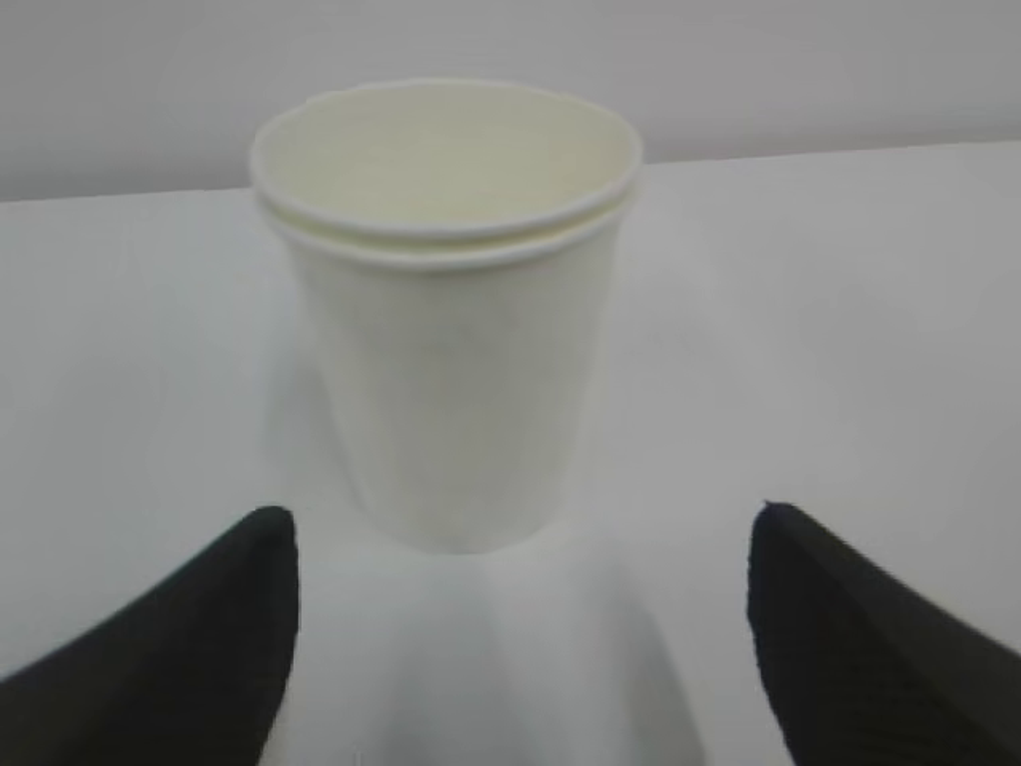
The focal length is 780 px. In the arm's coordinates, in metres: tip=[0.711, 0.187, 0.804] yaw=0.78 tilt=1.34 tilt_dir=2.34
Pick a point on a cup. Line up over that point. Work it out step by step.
Cup: pixel (426, 232)
Where the gripper would land: (508, 709)
Offset right in the picture ≈ -0.018 m
Offset up in the picture ≈ 0.027 m
Picture right, in the arm's axes = (cos(yaw), sin(yaw)) = (cos(0.78), sin(0.78)) = (0.711, 0.703)
Picture up, in the arm's axes = (-sin(yaw), cos(yaw)) = (-0.703, 0.711)
Move = offset right × picture right + offset up × picture up = -0.018 × (0.711, 0.703) + 0.027 × (-0.703, 0.711) = (-0.032, 0.007) m
Target = tip + move = (0.711, 0.187) + (-0.032, 0.007) = (0.679, 0.194) m
Length of the move = √((-0.032)² + 0.007²) = 0.033 m
Lined up already (within 0.02 m)? 0.033 ≥ 0.02, so no
